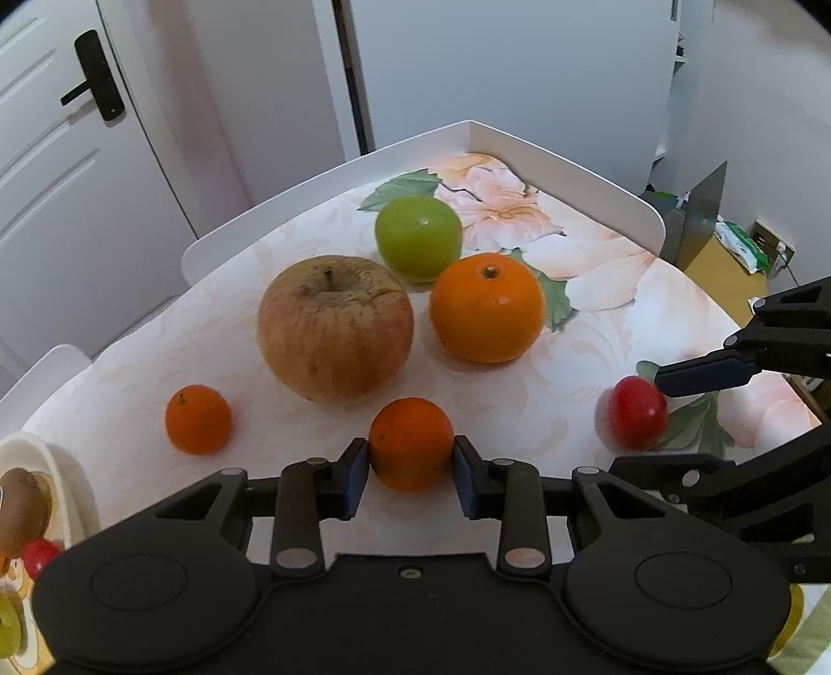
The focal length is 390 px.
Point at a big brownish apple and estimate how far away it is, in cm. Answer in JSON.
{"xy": [335, 327], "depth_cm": 14.5}
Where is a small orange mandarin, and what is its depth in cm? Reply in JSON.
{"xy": [412, 444], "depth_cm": 13.9}
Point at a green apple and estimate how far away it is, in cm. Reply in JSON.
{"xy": [418, 237], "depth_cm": 20.3}
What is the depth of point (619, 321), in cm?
20.0
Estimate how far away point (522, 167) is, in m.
0.283
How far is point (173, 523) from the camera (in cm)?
6.3
